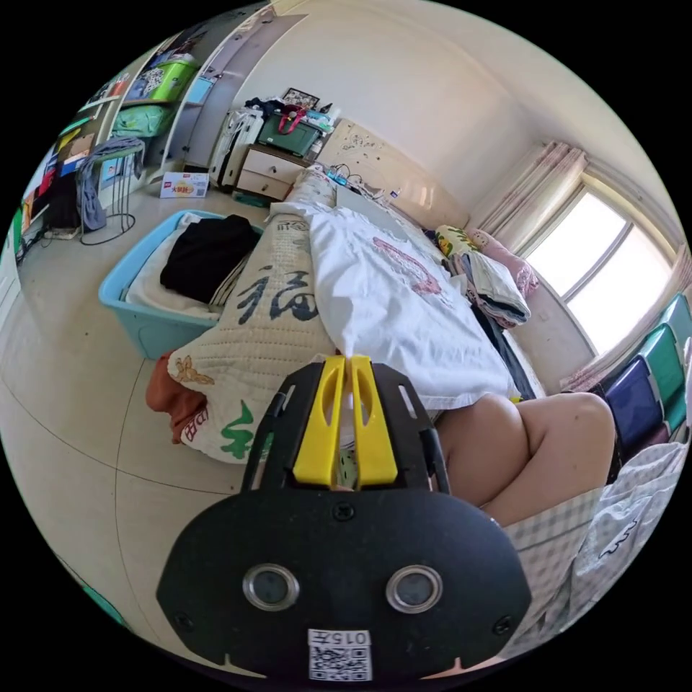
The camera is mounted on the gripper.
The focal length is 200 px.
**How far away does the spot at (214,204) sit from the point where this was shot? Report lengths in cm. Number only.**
106.3

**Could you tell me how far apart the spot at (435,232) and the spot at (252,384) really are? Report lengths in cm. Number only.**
224.7

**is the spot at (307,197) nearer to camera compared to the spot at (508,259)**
yes

